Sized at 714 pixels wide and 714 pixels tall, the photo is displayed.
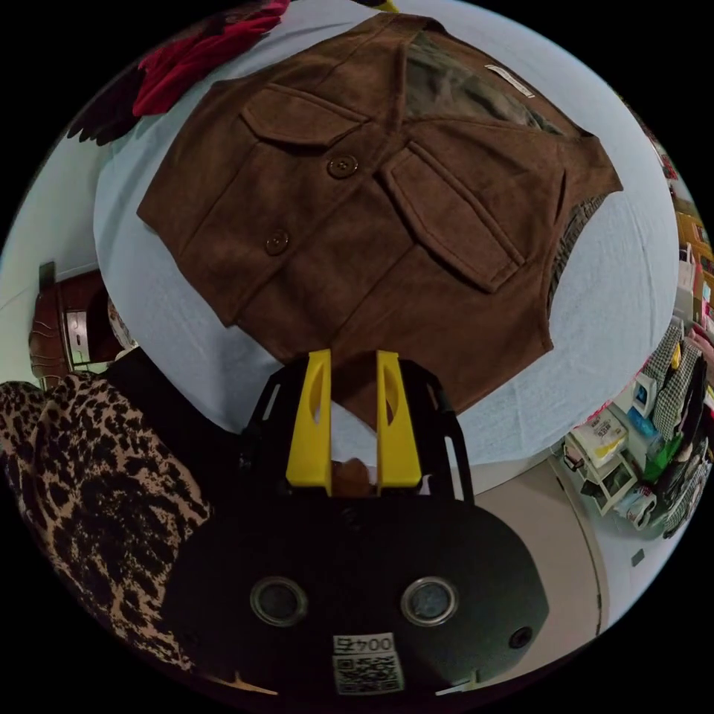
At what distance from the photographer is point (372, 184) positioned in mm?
114

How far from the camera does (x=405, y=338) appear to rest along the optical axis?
0.527 ft

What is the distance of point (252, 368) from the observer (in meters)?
0.201

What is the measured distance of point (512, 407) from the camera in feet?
0.601

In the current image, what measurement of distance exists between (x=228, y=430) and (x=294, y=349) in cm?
19.9

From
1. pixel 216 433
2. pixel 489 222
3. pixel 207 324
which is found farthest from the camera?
pixel 216 433

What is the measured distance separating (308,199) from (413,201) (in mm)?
74

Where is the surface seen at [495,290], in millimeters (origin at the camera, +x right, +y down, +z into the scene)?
(103, -54, 131)

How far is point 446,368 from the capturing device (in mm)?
166

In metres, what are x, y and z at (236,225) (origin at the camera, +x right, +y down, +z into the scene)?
(-0.099, -0.112, 0.132)

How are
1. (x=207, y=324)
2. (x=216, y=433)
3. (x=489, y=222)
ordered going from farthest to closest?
(x=216, y=433)
(x=207, y=324)
(x=489, y=222)

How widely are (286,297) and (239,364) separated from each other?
9.7 cm

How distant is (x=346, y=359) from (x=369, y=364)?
0.020 meters

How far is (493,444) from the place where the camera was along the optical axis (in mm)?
208

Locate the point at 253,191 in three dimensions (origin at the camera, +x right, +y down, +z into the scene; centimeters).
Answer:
(-8.2, -13.5, 11.9)

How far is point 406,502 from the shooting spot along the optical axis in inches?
1.91

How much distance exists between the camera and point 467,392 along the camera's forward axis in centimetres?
17.0

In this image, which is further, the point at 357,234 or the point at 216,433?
the point at 216,433

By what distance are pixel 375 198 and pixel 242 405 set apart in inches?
9.94

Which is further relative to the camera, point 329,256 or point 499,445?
point 499,445

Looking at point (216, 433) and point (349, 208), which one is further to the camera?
point (216, 433)

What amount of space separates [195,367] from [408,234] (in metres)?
0.274

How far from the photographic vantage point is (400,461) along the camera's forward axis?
6.5cm
